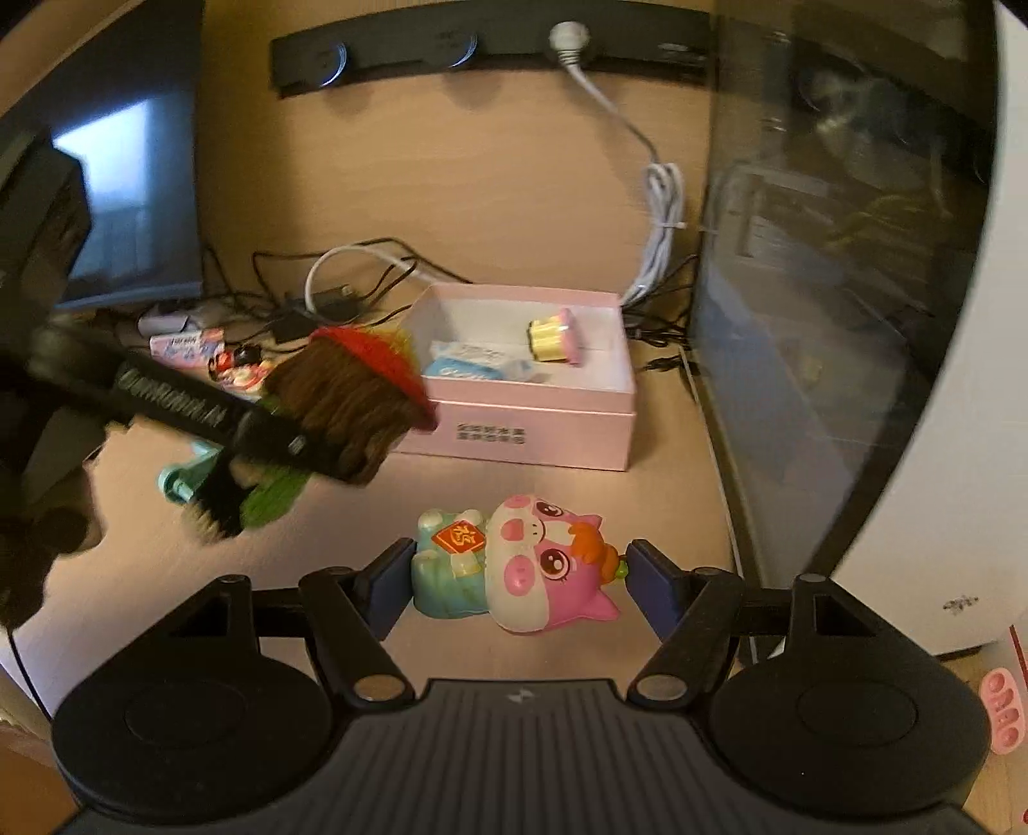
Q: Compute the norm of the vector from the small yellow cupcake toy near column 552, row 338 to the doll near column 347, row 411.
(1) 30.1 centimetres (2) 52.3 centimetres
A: 1
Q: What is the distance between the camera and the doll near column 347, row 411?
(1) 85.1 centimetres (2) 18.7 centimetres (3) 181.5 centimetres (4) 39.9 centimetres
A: 2
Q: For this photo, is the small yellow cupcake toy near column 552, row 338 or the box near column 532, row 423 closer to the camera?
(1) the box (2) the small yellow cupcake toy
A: 1
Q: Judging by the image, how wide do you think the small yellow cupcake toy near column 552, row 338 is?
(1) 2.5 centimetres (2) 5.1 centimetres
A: 2
